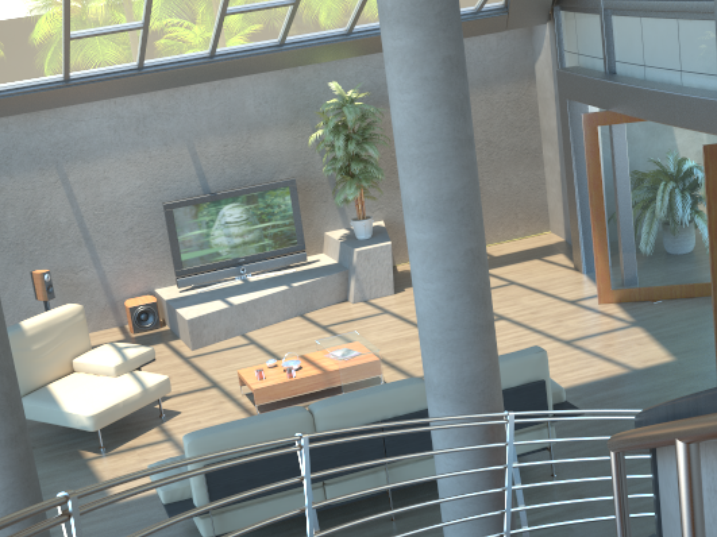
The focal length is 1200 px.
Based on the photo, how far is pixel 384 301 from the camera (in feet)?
44.4

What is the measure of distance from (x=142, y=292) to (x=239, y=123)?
2.28m

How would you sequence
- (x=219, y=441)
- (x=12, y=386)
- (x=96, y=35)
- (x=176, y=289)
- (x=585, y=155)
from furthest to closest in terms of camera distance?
(x=176, y=289) → (x=585, y=155) → (x=96, y=35) → (x=219, y=441) → (x=12, y=386)

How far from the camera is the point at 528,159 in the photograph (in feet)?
50.2

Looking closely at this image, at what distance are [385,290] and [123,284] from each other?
3.05 metres

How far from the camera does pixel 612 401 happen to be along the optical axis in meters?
9.89

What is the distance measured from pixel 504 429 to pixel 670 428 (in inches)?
161

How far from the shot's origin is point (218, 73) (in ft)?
41.8

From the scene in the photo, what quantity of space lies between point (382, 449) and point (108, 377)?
3596 mm

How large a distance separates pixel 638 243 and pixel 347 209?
3834mm

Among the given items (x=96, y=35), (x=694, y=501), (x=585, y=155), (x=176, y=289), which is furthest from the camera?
(x=176, y=289)

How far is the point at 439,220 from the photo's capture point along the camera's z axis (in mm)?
5694

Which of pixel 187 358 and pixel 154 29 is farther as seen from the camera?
pixel 187 358

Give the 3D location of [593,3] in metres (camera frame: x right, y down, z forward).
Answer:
(2.41, -2.72, 12.40)

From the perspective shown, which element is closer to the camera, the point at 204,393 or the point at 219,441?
the point at 219,441

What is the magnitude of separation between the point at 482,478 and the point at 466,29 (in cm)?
840

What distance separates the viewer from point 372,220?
1393cm

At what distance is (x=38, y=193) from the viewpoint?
13331mm

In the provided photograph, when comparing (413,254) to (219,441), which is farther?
(219,441)

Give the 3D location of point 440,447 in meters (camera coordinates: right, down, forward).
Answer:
(0.41, 0.90, 6.06)

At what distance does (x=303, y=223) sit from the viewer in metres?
14.5

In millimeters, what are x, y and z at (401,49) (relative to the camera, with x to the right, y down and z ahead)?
(197, -1010, 5518)

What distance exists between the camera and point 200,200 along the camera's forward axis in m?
13.6
